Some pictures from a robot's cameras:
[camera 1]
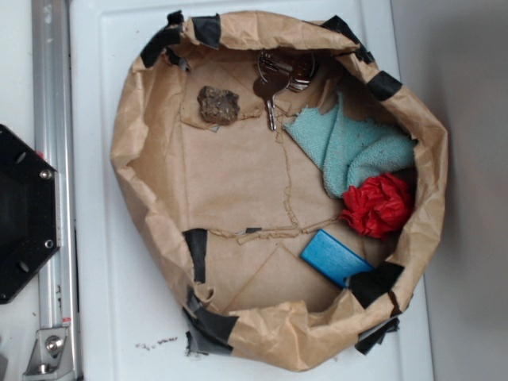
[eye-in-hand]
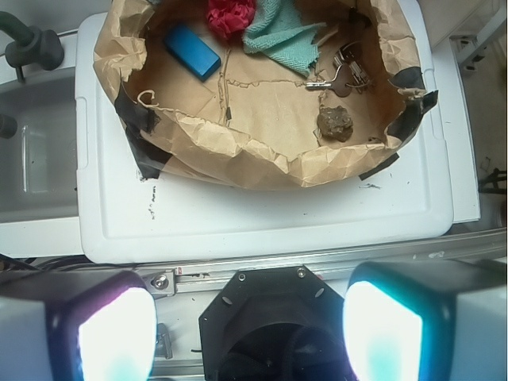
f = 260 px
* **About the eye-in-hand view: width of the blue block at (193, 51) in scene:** 3.3 centimeters.
